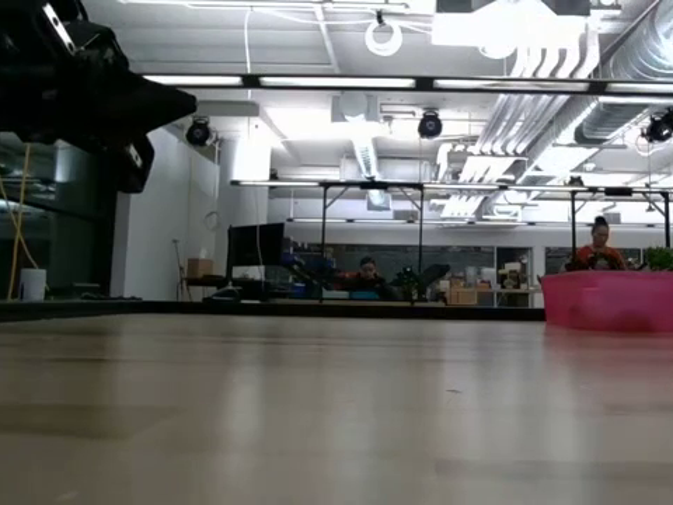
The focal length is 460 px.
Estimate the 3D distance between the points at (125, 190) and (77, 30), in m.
0.142
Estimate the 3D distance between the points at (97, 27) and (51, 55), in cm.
10.8
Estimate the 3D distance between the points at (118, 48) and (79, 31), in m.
0.034
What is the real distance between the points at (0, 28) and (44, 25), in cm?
9.7
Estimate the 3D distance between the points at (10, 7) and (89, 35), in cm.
10.1
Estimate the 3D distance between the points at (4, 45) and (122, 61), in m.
0.087
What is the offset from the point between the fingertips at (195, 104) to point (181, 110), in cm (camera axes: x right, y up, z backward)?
-0.9, -0.7, 0.6
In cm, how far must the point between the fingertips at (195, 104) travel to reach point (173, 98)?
1.8
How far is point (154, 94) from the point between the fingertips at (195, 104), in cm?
3.1
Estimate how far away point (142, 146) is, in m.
0.473
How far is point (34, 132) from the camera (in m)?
0.391
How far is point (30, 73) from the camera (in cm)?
36.3
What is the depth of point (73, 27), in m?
0.402
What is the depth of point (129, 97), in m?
0.373
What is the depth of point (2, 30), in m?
0.382
